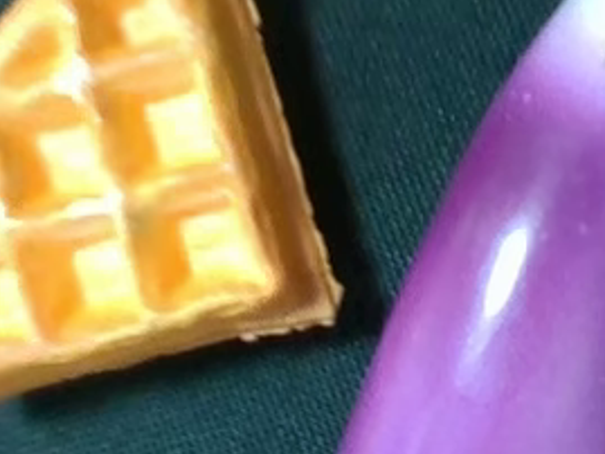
Straight-line distance, the surface at (106,396) to the eggplant at pixel (518,367)?
Options: 10.4 cm | 6.8 cm | 16.0 cm
10.4 cm
Judging by depth only, is the surface at (563,268) nearer to the viewer than the surface at (106,396)?
Options: No | Yes
Yes
Depth to the eggplant at pixel (518,367), please.
Options: 13.7 cm | 22.9 cm | 4.9 cm | 8.2 cm
22.9 cm
I need to know if the surface at (266,315) is closer than 15 cm to the camera.
Options: No | Yes
No
How much distance separates the camera from the surface at (3,39)?
Options: 26.4 cm | 18.0 cm
26.4 cm
Depth estimate for the surface at (419,279), please.
Options: 8.3 cm | 14.2 cm | 24.4 cm
24.4 cm
Depth to the surface at (43,291), please.
Options: 41.5 cm | 64.8 cm | 101.1 cm | 26.6 cm
26.6 cm
